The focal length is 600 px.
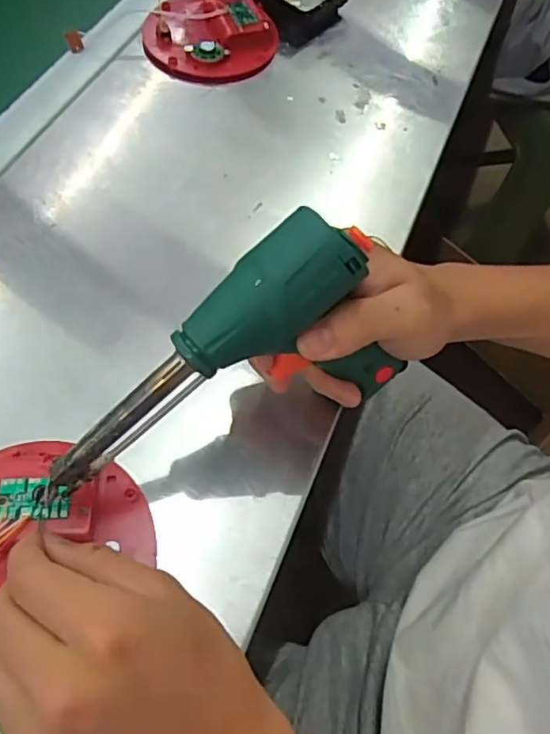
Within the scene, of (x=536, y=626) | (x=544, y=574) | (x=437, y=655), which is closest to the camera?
(x=536, y=626)

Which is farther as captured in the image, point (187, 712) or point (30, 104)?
point (30, 104)

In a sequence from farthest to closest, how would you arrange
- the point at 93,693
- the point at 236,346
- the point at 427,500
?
1. the point at 427,500
2. the point at 236,346
3. the point at 93,693

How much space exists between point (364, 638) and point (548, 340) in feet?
0.892

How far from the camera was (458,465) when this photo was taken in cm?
50.4

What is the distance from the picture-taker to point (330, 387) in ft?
1.105

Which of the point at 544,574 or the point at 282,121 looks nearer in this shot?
the point at 544,574

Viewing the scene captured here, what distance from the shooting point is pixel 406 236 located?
457 millimetres

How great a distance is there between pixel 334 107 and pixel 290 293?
0.326m

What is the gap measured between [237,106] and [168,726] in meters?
0.455

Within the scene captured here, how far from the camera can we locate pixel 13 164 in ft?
1.507

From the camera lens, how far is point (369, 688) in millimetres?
418

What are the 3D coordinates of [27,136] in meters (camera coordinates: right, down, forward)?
(-0.206, -0.192, 0.479)

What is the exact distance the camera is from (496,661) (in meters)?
0.311

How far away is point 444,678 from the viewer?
1.166ft

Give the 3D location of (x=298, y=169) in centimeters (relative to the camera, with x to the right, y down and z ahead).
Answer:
(1.8, -15.8, 47.1)

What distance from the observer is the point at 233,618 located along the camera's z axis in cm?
54.0

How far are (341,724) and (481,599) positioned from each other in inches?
5.72

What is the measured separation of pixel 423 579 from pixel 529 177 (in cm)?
87.6

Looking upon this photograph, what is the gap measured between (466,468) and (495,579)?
163 millimetres

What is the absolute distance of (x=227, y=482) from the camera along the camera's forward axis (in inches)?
15.38

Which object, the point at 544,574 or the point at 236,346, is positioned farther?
the point at 544,574

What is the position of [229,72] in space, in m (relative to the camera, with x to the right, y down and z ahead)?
(-0.040, -0.261, 0.515)
